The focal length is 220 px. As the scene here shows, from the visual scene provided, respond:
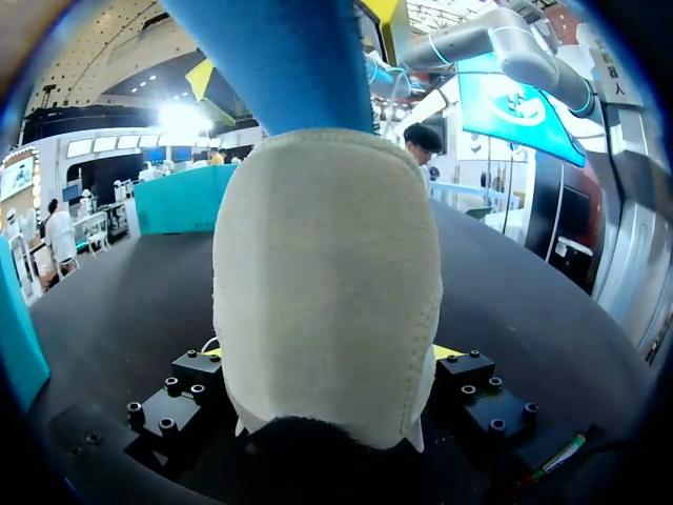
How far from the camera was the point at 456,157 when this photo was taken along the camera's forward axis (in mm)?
4130

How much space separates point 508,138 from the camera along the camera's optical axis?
903mm

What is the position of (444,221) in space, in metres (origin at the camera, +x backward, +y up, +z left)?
(-0.515, 0.093, -0.280)

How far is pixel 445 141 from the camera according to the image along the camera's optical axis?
4.477 meters

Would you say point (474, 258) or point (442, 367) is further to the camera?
point (474, 258)

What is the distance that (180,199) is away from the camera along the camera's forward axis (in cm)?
38.7

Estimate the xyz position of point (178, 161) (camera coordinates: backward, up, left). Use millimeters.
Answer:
(-4626, 2675, 4344)

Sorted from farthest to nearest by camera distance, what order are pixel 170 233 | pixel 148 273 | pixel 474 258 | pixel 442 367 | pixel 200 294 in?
pixel 170 233 > pixel 474 258 > pixel 148 273 > pixel 200 294 > pixel 442 367

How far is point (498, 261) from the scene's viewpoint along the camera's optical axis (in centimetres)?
28.7

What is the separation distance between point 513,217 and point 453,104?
419.3 centimetres

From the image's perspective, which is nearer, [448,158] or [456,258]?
[456,258]

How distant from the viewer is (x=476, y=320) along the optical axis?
0.541ft

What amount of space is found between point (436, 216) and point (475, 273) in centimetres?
36.3

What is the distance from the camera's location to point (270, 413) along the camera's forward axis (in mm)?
47

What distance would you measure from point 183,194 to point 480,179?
14.856 ft

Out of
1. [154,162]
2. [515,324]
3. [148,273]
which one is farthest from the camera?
[154,162]

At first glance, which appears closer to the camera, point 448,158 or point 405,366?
point 405,366

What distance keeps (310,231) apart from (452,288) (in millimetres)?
222

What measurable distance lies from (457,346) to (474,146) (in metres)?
4.845

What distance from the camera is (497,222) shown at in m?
1.529

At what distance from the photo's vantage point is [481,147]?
3.233m

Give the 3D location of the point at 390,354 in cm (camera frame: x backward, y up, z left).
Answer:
(-4.7, -2.2, -1.3)

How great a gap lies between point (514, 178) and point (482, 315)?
11.692 feet
